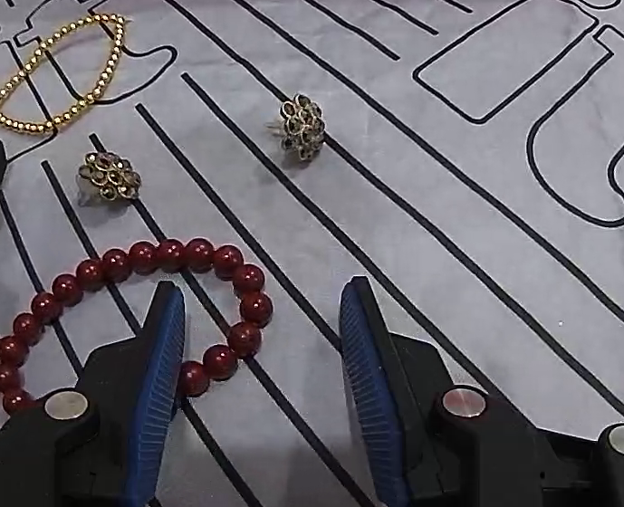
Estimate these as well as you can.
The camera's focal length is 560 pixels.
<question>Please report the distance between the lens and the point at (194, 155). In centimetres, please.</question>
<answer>16.4 centimetres</answer>
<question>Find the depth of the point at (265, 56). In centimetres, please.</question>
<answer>18.2 centimetres</answer>
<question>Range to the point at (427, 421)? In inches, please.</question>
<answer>3.3 inches</answer>
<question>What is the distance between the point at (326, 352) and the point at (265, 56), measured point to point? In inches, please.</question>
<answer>4.1 inches</answer>
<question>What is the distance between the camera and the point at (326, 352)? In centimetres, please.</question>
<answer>13.1 centimetres</answer>
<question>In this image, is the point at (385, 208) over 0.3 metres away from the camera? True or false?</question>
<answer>False</answer>
